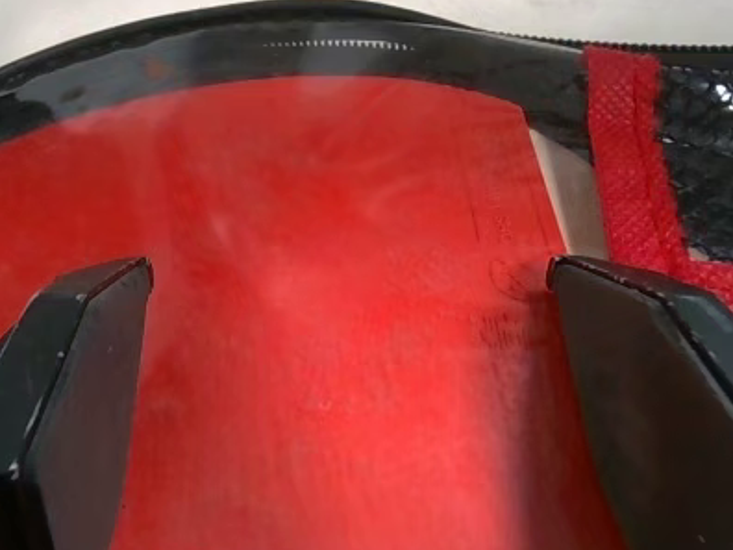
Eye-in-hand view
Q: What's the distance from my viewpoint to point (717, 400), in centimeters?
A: approximately 7.0 centimeters
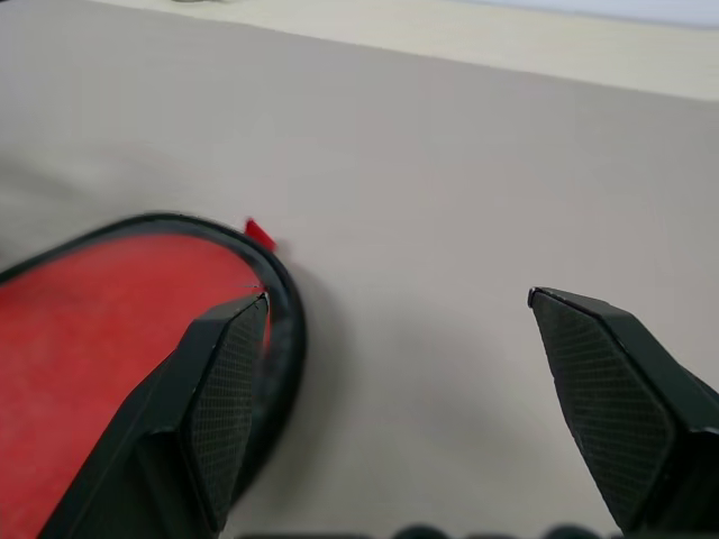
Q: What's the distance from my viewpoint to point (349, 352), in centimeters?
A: approximately 21.0 centimeters
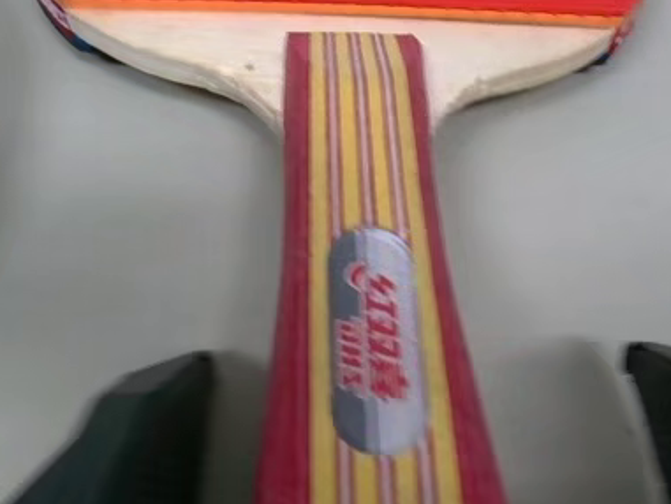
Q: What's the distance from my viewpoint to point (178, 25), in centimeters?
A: approximately 13.5 centimeters
